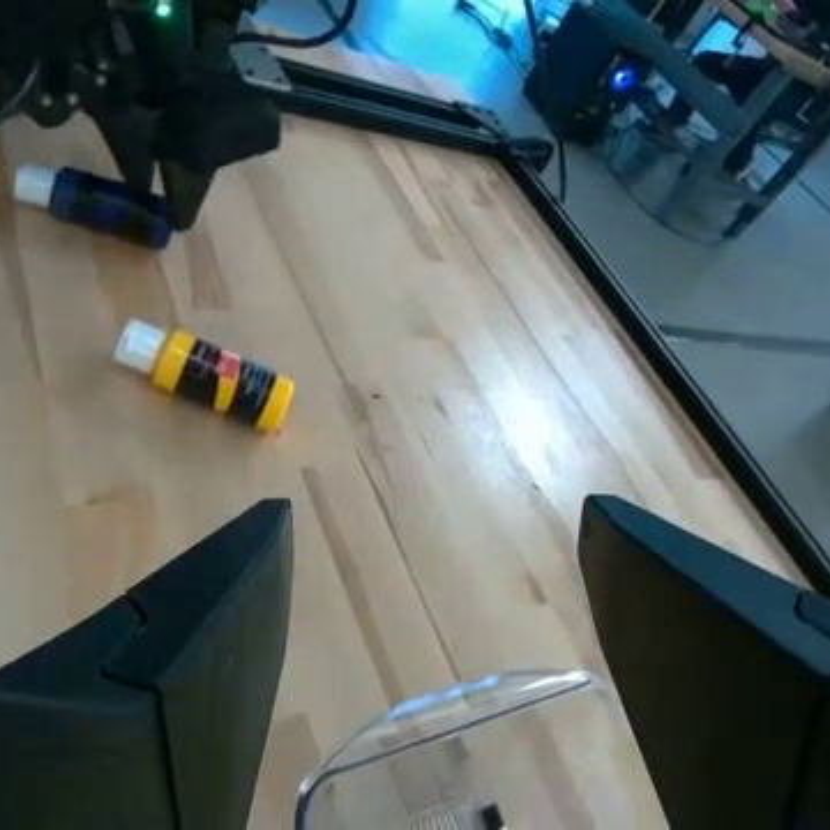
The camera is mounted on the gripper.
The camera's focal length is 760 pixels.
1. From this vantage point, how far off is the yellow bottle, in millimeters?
419
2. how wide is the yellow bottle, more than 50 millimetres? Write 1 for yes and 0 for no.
0
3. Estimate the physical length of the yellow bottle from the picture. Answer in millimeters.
100
